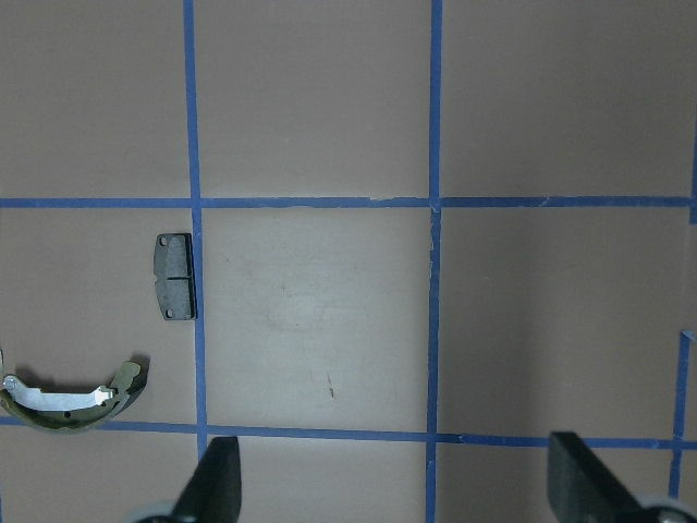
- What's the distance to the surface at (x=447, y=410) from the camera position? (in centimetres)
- about 51.2 cm
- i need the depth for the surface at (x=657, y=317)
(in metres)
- about 0.486 m
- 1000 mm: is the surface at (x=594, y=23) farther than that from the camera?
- no
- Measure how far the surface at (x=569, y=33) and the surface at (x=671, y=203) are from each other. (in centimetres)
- about 18.5 cm
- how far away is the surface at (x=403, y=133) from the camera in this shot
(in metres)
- about 0.487 m
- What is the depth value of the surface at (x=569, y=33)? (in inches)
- about 18.3 in
